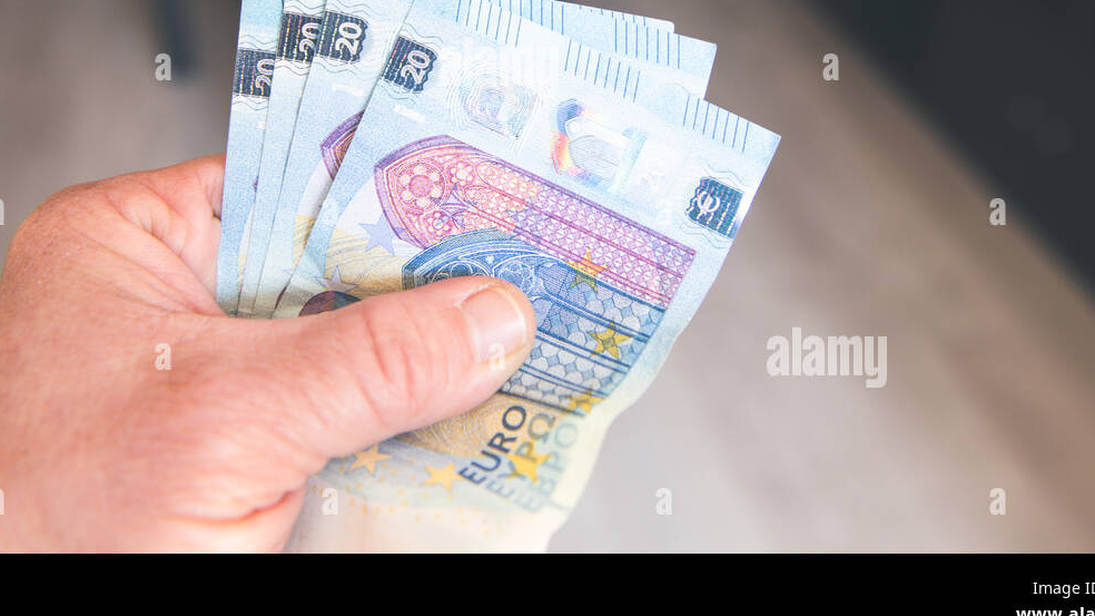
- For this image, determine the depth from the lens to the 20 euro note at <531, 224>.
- That's 24.1 centimetres.
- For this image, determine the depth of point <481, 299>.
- That's 23.2 centimetres.
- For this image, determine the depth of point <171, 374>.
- That's 21.8 centimetres.
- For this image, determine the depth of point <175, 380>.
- That's 21.7 centimetres.
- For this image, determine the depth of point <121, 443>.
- That's 21.3 centimetres.
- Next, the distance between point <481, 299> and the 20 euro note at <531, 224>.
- I'd say 1.8 centimetres.
